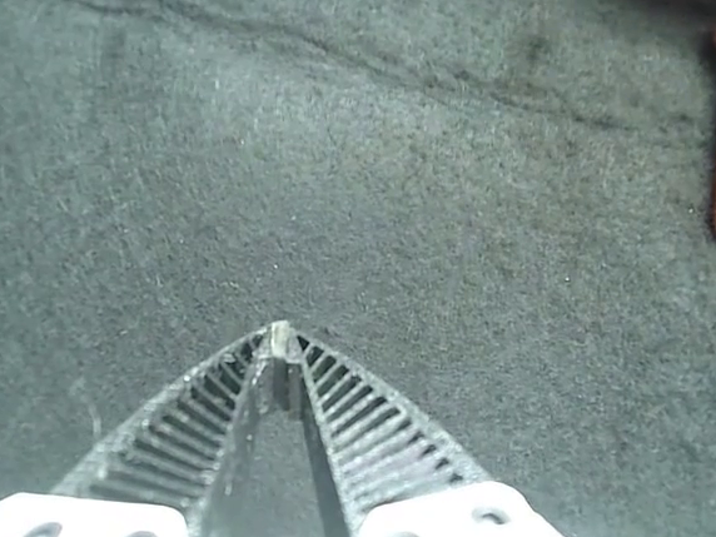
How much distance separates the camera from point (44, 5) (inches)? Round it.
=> About 6 in
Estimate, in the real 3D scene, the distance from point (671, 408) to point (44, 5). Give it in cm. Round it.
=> About 21 cm
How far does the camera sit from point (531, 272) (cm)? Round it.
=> About 16 cm
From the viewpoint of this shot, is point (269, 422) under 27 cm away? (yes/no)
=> Yes
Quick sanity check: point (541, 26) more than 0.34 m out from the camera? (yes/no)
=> No
